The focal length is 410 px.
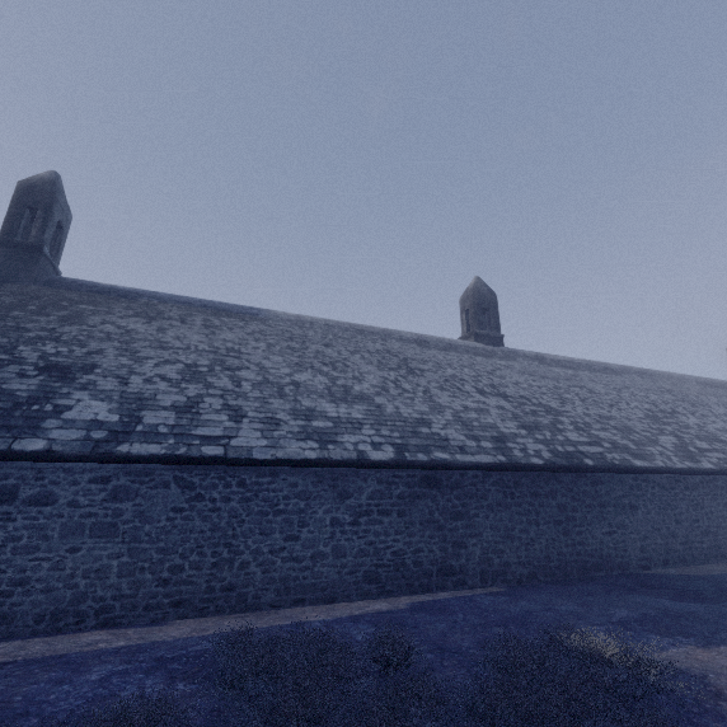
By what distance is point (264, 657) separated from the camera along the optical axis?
15.8ft

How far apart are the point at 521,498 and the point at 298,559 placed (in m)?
6.10

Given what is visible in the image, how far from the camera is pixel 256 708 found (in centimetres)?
398

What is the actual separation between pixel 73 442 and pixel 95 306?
6723mm

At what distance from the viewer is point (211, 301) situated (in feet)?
52.1

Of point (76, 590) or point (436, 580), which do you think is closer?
point (76, 590)

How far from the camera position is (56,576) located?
7239mm

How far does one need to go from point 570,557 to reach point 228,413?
9.74m

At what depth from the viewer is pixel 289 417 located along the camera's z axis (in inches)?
405

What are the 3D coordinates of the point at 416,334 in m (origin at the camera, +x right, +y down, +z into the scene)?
(2.49, -1.34, 18.86)

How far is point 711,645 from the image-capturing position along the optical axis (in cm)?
628

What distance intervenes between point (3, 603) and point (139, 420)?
11.3 ft

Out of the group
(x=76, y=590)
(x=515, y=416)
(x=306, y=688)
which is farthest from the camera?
(x=515, y=416)

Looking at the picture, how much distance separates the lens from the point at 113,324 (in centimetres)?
1218

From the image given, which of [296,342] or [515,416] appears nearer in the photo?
[515,416]

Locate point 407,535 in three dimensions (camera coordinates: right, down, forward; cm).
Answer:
(104, 399, 959)

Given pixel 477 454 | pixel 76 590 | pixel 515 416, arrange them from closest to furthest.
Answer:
pixel 76 590, pixel 477 454, pixel 515 416

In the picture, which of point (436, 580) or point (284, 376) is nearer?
point (436, 580)

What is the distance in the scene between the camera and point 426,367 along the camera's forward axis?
15.7m

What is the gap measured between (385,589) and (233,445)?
4.57m

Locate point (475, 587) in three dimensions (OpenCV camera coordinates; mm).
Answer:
(2702, 5345, 9855)

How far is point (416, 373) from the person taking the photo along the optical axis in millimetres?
14889

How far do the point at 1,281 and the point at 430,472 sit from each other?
554 inches
